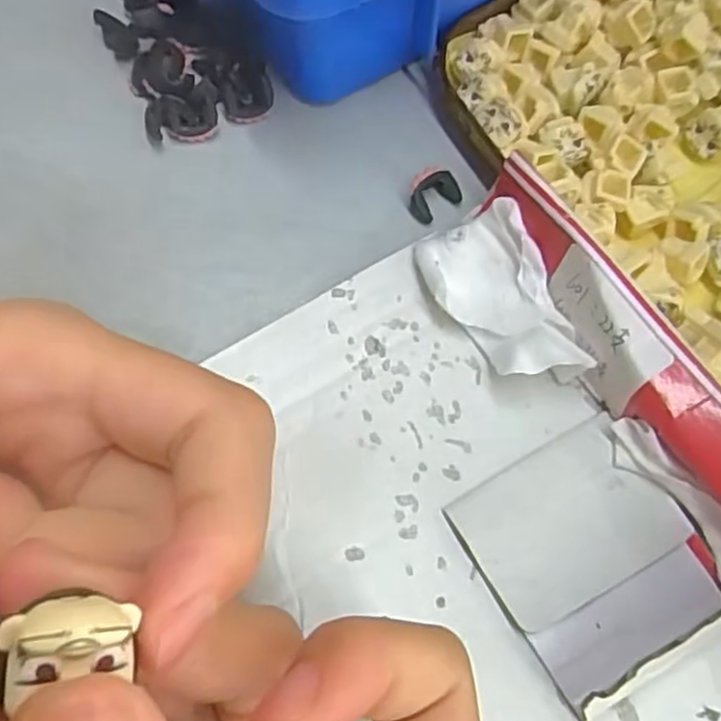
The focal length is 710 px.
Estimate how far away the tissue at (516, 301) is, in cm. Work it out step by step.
Edges: (478, 213), (562, 383)
Physical size ≈ 5.2 cm
Size in the image = sqrt((562 - 478)^2 + (383 - 213)^2) = 190 px
Distance = focal length * physical size / size in the image = 710 * 5.2 / 190 = 19.4 cm
